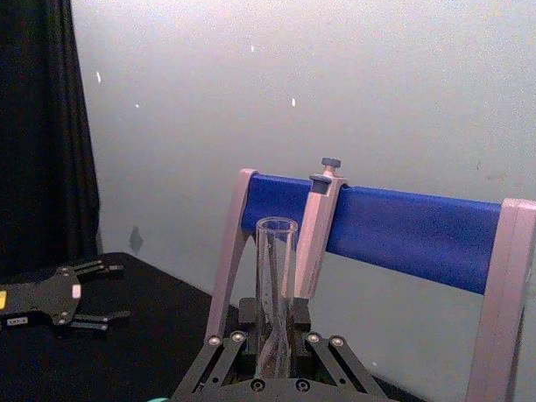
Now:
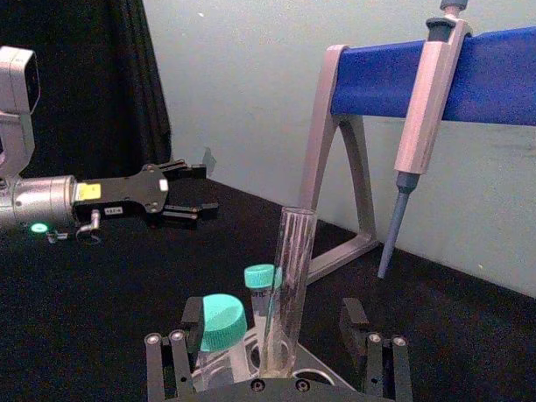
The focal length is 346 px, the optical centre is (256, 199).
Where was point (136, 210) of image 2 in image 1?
[42, 321]
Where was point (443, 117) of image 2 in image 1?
[326, 249]
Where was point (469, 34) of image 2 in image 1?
[344, 185]
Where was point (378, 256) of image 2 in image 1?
hidden
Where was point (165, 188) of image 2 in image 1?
[77, 295]
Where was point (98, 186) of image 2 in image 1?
[4, 294]
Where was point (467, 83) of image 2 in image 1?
[343, 224]
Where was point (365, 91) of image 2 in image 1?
[269, 214]
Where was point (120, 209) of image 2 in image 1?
[25, 319]
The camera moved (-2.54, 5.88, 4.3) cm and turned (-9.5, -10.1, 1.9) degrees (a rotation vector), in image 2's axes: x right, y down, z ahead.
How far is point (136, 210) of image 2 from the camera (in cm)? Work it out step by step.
Match in image 1: (42, 321)
Lens distortion: small
With the camera's turn undone = (42, 321) rotated by (9.5, 10.1, -1.9) degrees = (128, 257)
Disparity in y = 257 − 210 = 47 px
Pixels from centre = 257 − 199 = 58 px
Depth = (focal length × move down − pixels from centre × move ahead) / disparity = (346 × 5.88 − 58 × 4.3) / 47 = (2034.48 − 249.4) / 47 = 1785.08 / 47 = 38.0 cm
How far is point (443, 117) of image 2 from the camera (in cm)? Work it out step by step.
Match in image 1: (326, 249)
Lens distortion: small
With the camera's turn undone = (326, 249) rotated by (9.5, 10.1, -1.9) degrees = (392, 189)
Disparity in y = 189 − 117 = 72 px
Pixels from centre = 189 − 199 = -10 px
Depth = (focal length × move down − pixels from centre × move ahead) / disparity = (346 × 5.88 − (-10) × 4.3) / 72 = (2034.48 − (-43)) / 72 = 2077.48 / 72 = 28.9 cm
